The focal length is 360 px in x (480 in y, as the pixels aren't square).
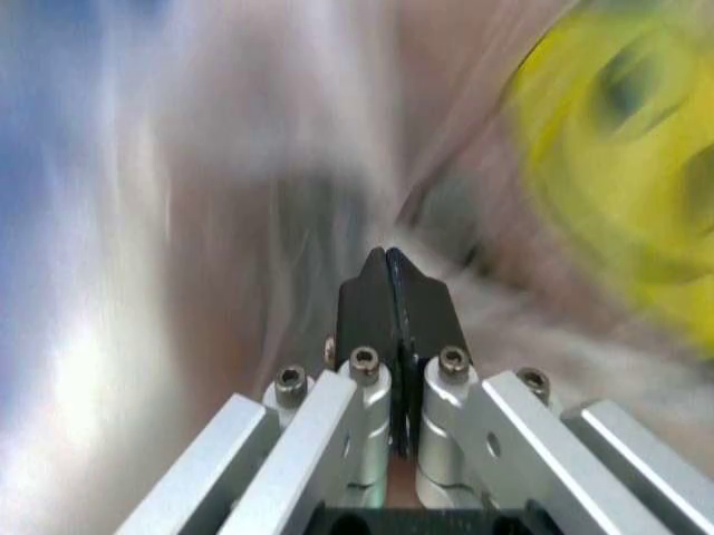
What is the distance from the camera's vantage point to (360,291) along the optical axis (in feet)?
0.37

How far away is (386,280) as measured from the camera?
4.54 inches
